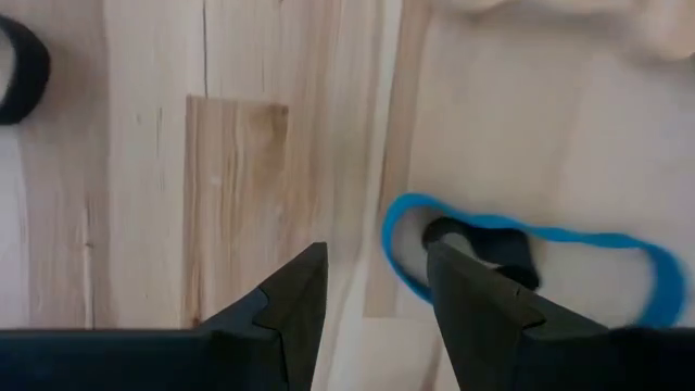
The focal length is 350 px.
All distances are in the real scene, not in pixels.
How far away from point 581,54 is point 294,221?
0.15 m

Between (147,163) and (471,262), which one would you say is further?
(147,163)

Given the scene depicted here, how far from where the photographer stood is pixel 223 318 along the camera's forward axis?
61 millimetres

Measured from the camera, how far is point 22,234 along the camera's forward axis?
0.15m

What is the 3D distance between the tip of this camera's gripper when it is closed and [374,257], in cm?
6.3

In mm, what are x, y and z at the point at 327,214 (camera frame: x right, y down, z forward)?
(-10, 8, 165)

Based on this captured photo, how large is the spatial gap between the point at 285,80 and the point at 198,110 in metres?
0.04

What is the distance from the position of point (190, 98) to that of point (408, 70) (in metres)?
0.10

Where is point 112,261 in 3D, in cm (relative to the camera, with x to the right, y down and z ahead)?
(-11.0, 2.9, 16.1)

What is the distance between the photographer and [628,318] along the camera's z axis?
0.621ft

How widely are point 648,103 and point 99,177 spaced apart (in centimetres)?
25.7

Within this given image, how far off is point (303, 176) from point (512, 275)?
105 mm

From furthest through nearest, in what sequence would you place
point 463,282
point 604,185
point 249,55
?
point 604,185, point 249,55, point 463,282

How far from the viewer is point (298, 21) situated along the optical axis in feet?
0.49

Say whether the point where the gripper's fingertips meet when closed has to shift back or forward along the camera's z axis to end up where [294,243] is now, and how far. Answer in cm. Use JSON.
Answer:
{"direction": "forward", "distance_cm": 5.7}

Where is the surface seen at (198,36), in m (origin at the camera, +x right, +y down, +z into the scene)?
(-0.063, -0.068, 0.146)

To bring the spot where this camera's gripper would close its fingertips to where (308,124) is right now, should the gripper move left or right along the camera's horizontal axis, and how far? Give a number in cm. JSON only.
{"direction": "left", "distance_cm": 2.8}

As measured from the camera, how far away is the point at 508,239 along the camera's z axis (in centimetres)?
16.5

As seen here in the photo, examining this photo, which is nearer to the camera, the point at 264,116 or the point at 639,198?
the point at 264,116

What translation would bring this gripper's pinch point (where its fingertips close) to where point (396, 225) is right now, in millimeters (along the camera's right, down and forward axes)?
(12, -6, 59)

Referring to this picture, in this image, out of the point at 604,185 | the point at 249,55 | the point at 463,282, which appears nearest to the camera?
the point at 463,282

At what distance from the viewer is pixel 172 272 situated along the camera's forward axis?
0.539 feet

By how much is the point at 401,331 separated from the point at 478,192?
0.263 feet

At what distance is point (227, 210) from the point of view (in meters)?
0.16

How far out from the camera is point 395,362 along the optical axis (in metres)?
0.18

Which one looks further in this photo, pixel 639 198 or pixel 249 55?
pixel 639 198

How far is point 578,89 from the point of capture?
163 mm
